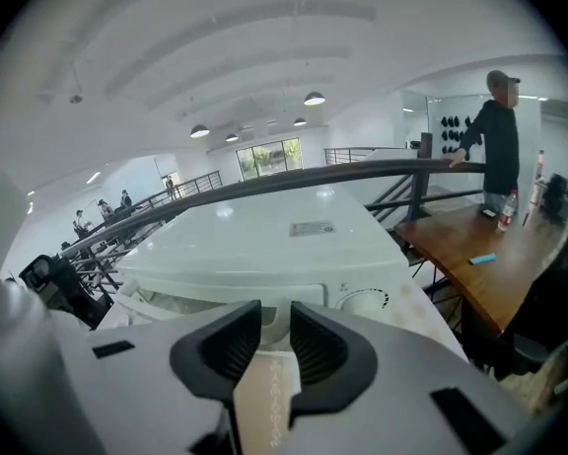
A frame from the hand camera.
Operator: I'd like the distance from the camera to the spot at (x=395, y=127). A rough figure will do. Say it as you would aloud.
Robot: two hundred forty-seven centimetres
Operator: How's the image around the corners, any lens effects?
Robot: Dark corners, strong fisheye distortion
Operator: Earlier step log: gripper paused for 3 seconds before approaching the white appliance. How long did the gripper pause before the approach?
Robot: It paused for 3 seconds.
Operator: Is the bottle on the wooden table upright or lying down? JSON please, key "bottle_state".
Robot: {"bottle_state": "upright"}
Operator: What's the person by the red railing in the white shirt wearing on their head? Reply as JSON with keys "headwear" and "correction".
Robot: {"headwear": "cap", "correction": "the shirt is dark, not white, and the railing is dark, not red"}
